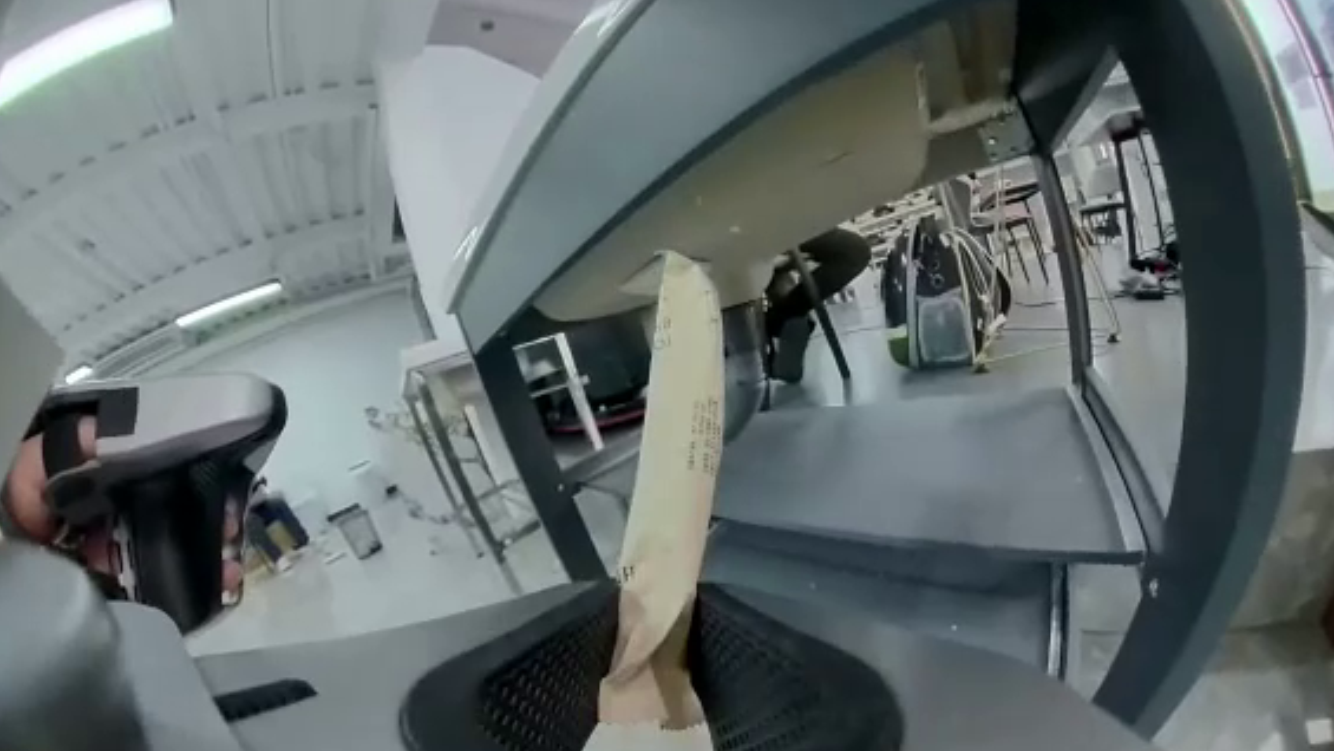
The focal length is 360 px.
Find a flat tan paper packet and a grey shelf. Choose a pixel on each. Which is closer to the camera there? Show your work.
Flat tan paper packet: pixel (676, 473), depth ≈ 10.5 cm
Grey shelf: pixel (938, 464), depth ≈ 25.7 cm
Depths: 10.5 < 25.7
Answer: flat tan paper packet
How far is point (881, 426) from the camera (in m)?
0.370
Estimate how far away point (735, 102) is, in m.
0.109
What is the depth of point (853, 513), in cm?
25.0
